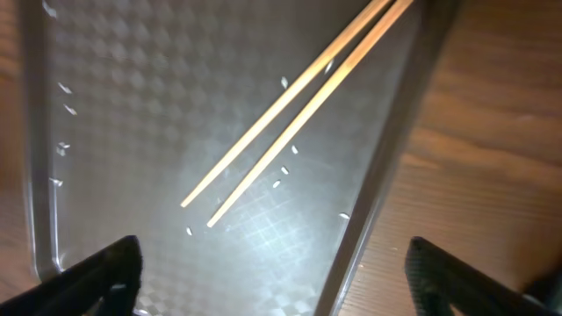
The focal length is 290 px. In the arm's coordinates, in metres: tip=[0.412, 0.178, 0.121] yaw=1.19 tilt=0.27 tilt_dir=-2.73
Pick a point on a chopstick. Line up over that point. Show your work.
Chopstick: pixel (332, 82)
Where the gripper would land: (311, 164)
Gap right in the image ≈ 0.013 m
Gap up in the image ≈ 0.060 m
Image right, in the arm's axes = (cos(yaw), sin(yaw)) = (cos(1.19), sin(1.19)) = (0.372, 0.928)
Image up, in the arm's axes = (-sin(yaw), cos(yaw)) = (-0.928, 0.372)
Move = gap right · image right + gap up · image up = 0.013 · (0.372, 0.928) + 0.060 · (-0.928, 0.372) = (-0.051, 0.034) m
New position = tip + move = (0.412, 0.178) + (-0.051, 0.034) = (0.361, 0.212) m
Length of the move = √((-0.051)² + 0.034²) = 0.061 m
Already lined up (within 0.02 m)? 0.061 ≥ 0.02, so no
